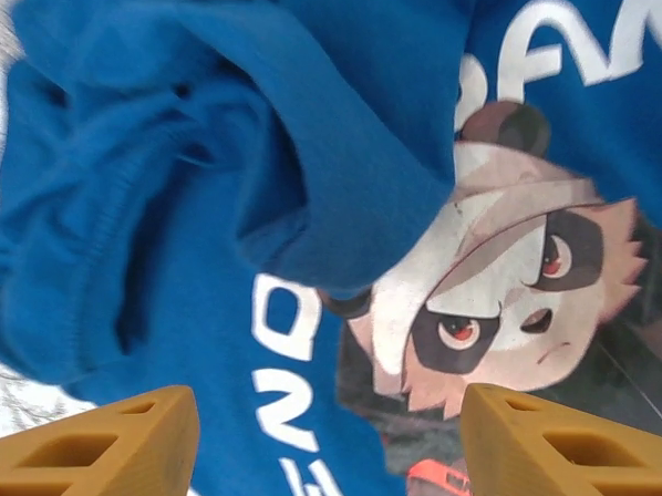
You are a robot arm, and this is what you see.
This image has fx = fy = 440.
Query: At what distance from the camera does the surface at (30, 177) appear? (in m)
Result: Its depth is about 0.223 m.
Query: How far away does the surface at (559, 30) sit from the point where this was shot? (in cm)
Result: Its depth is about 11.4 cm.
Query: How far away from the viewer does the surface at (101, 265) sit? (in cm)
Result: Maybe 17.1 cm.
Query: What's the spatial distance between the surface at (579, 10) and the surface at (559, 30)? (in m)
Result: 0.006 m or so.
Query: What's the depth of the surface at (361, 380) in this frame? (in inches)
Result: The depth is 5.4 in.
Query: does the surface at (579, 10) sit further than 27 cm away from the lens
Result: No
